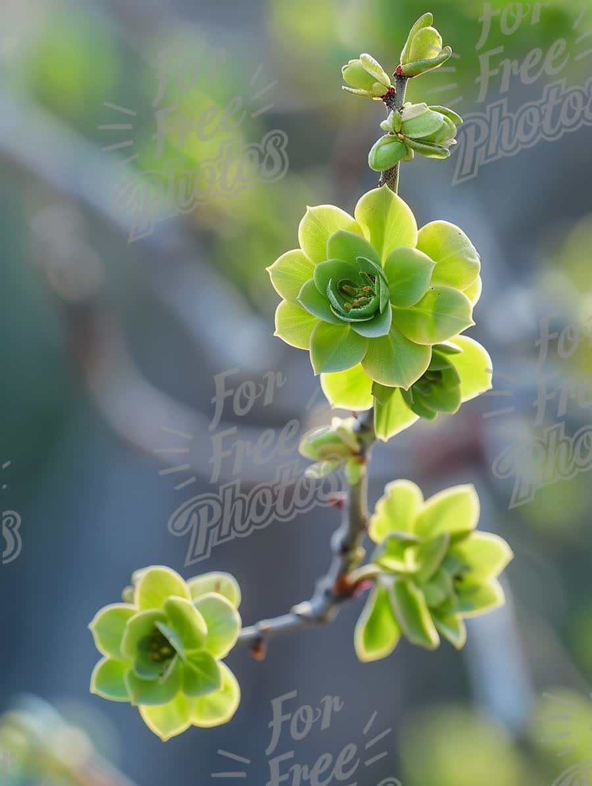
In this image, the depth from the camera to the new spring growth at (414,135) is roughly 20.6 centimeters.
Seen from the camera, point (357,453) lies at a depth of 23.6 centimeters.
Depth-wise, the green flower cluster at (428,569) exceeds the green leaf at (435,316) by 3.5 centimeters.
